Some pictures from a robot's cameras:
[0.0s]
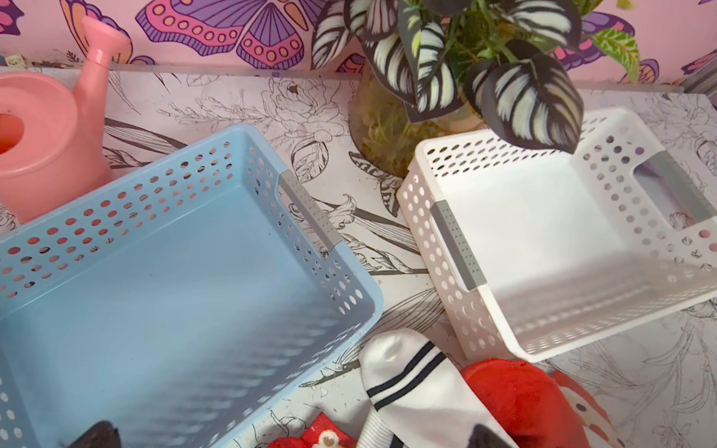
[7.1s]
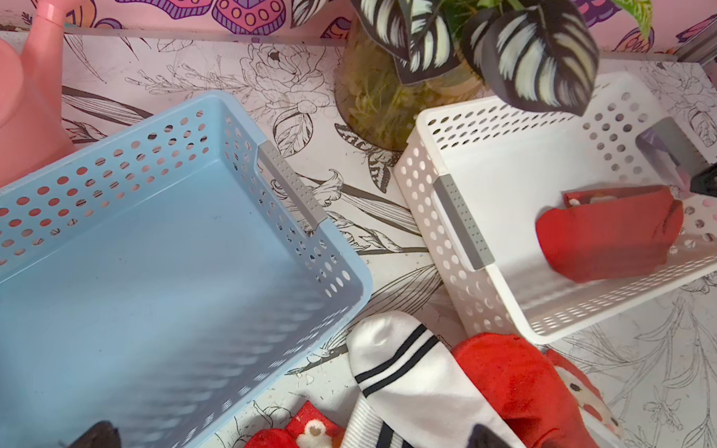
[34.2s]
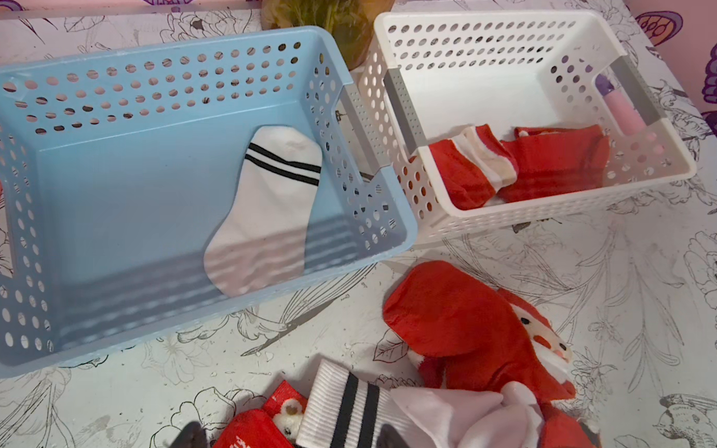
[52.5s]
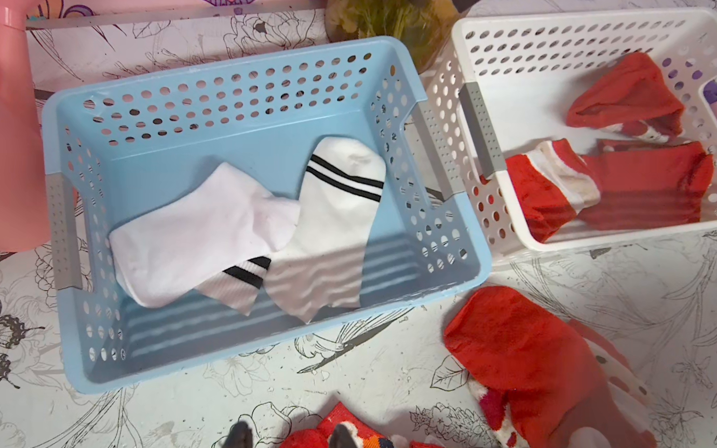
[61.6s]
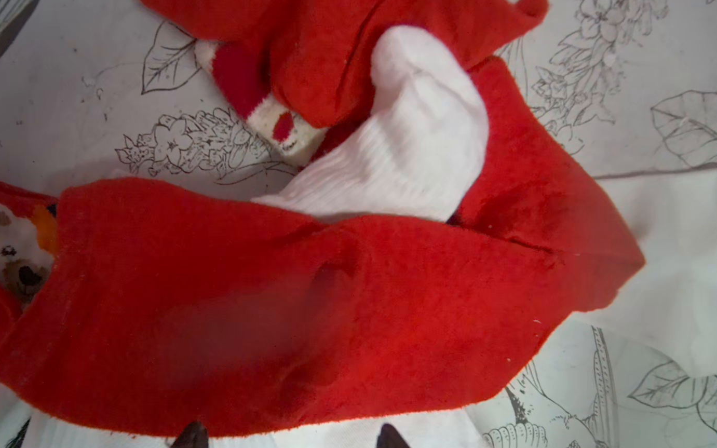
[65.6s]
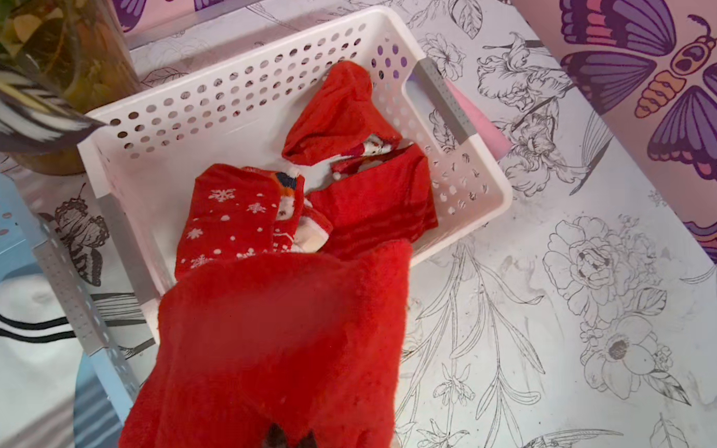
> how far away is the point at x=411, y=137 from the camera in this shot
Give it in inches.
~14.9 in
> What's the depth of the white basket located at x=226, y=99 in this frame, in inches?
~12.2 in
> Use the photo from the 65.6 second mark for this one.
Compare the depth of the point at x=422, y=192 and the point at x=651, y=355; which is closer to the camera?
the point at x=422, y=192
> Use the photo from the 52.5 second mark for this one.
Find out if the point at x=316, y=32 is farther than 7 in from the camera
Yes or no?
yes
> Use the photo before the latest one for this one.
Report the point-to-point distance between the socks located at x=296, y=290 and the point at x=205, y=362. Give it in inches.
~1.5 in
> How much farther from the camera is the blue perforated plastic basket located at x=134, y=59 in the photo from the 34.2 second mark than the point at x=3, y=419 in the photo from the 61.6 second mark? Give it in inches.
5.9 in
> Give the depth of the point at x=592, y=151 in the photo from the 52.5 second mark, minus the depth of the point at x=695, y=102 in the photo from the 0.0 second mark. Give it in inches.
-9.4 in
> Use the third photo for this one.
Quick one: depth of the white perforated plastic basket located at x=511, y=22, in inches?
~17.4 in
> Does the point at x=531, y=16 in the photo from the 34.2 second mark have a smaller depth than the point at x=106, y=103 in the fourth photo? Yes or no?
no
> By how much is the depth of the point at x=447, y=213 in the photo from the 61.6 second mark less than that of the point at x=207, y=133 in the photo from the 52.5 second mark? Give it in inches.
7.0 in
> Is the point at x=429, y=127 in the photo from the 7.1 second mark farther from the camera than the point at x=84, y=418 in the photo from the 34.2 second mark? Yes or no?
yes
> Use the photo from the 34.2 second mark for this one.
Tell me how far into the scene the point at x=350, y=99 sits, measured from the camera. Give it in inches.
~12.2 in
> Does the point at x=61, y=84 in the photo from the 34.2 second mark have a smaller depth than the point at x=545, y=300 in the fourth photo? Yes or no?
yes
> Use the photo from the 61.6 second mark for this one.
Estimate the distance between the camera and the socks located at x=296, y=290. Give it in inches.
~4.6 in
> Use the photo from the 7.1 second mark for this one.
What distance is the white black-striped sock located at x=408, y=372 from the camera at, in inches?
~11.3 in
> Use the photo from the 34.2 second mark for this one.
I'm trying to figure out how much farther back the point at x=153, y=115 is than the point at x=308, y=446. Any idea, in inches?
~2.9 in
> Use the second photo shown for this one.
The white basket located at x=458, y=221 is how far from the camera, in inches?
~12.5 in
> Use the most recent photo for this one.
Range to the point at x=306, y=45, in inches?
~12.7 in
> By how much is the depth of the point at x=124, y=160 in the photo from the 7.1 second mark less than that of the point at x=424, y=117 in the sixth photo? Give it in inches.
3.8 in
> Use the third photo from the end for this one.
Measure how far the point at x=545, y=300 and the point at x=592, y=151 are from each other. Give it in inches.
~7.1 in
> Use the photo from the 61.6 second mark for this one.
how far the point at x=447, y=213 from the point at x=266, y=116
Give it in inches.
~3.3 in
